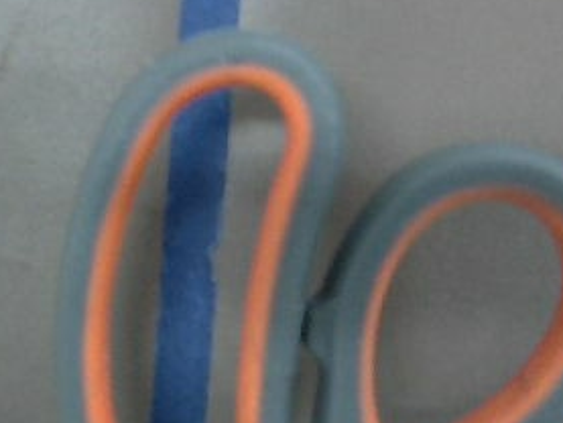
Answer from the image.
Operator: Tell me how far into the scene the spot at pixel (309, 417) sits, measured from the camera. Tell me briefly.
Robot: Close to 16.2 cm.
Operator: Tell me how far into the scene the spot at pixel (529, 110) sits, measured from the camera. Tell me briefly.
Robot: Close to 16.7 cm.
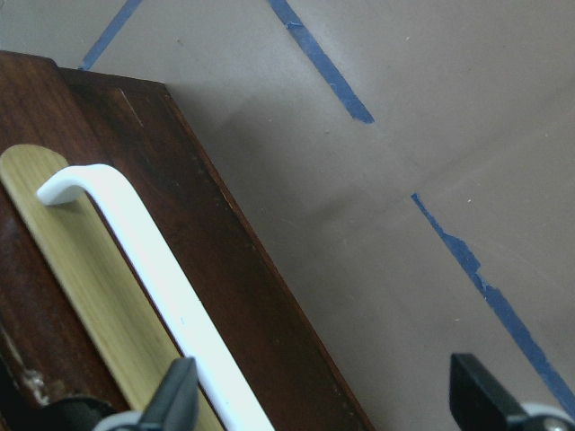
Operator: Tell me how far into the scene the spot at pixel (413, 338) sits, measured from the camera. Tell me briefly.
Robot: Close to 28.1 cm.
Operator: Tell me how far into the scene the spot at pixel (38, 132) sits, measured from the camera. Tell me briefly.
Robot: Close to 17.5 cm.
